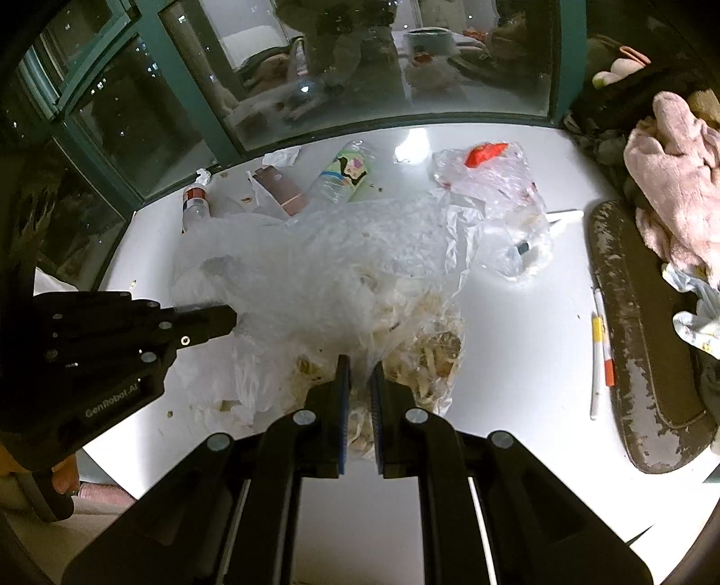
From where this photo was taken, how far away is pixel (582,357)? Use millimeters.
approximately 234 millimeters
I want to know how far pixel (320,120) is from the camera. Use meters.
approximately 0.540 meters
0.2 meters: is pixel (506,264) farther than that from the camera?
yes
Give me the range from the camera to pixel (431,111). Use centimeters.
approximately 49.7 centimeters
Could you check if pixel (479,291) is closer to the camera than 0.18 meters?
no
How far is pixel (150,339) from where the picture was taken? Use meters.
approximately 0.095 meters
